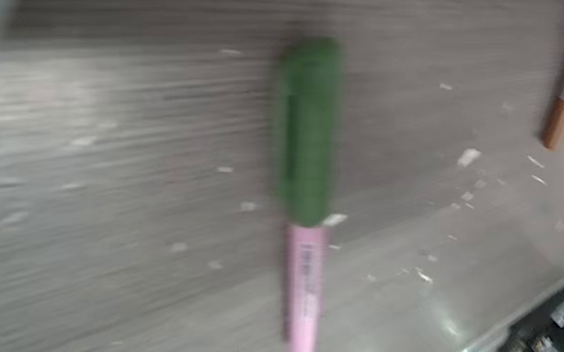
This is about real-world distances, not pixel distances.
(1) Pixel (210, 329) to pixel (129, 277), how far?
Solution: Around 4.4 cm
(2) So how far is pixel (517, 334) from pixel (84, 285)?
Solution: Around 39.0 cm
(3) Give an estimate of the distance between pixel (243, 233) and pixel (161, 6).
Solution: Around 7.5 cm
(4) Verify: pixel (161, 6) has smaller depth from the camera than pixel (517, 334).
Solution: Yes
